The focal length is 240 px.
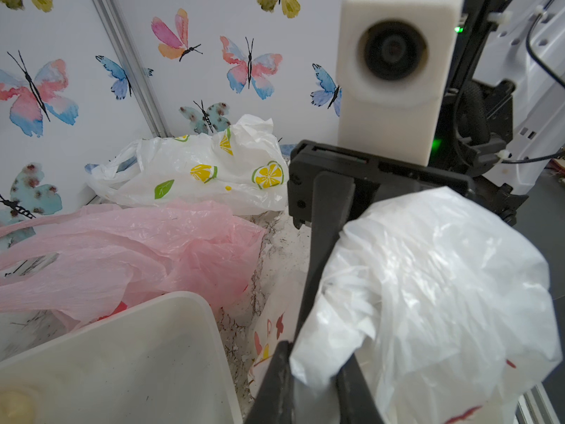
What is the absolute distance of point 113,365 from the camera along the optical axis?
33.1cm

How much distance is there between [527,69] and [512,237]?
0.24 meters

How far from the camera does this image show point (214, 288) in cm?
35.1

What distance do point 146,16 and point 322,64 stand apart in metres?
0.41

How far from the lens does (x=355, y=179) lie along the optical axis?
11.5 cm

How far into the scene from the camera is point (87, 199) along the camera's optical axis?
586 millimetres

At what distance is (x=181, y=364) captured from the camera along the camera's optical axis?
32.4 centimetres

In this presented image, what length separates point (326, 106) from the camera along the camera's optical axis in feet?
2.05

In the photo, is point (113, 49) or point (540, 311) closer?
point (540, 311)

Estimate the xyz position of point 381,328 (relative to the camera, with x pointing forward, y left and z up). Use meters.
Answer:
(0.074, -0.033, -0.036)

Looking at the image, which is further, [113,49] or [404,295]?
[113,49]

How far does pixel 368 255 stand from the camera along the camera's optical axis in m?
0.08

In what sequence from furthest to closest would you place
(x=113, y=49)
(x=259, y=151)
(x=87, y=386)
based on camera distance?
(x=113, y=49) → (x=259, y=151) → (x=87, y=386)

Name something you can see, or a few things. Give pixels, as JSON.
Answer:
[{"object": "green light", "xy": [436, 143]}]

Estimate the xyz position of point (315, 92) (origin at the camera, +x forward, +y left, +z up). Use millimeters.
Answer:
(609, -88, 286)

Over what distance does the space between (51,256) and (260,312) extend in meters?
0.24

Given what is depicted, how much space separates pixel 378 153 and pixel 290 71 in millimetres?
557

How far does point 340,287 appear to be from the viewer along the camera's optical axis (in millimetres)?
83
